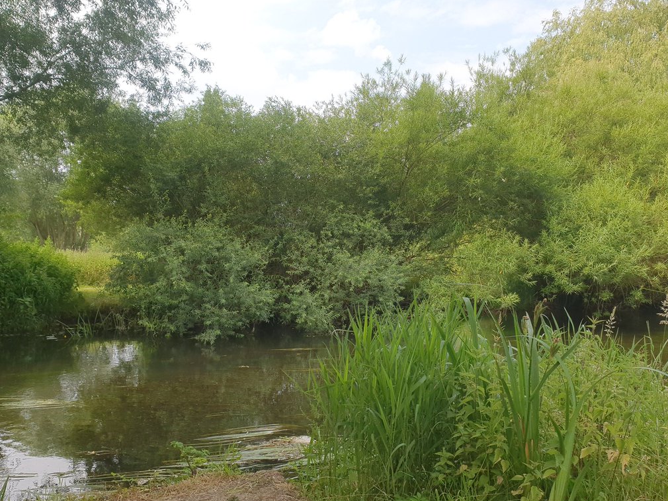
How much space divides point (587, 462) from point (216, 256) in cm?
1272

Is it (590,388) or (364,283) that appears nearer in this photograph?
(590,388)

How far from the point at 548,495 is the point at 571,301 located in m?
16.2

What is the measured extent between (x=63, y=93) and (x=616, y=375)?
14001 mm

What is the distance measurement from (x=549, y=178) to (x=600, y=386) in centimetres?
1517

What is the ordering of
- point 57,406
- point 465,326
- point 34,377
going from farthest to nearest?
point 34,377 → point 57,406 → point 465,326

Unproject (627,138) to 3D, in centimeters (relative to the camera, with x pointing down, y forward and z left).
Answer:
(-370, 1932, -973)

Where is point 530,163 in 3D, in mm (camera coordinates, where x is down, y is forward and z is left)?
(-2587, 17265, -5839)

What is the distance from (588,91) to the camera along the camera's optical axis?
2051 centimetres

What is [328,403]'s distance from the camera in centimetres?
434

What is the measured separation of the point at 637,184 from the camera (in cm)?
1801

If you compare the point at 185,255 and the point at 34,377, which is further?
the point at 185,255

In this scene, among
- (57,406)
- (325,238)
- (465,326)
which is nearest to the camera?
(465,326)

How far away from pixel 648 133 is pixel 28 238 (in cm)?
2176

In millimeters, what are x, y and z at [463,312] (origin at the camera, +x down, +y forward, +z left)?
(451, 4162, -943)

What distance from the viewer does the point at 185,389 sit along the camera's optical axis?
956 cm

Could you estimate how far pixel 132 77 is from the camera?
1469 centimetres

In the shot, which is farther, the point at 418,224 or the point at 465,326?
the point at 418,224

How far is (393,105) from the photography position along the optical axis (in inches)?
719

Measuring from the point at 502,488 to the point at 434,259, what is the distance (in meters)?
13.9

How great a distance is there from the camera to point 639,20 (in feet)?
82.6

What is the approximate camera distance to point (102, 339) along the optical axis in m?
14.6

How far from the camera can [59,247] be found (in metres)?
31.8
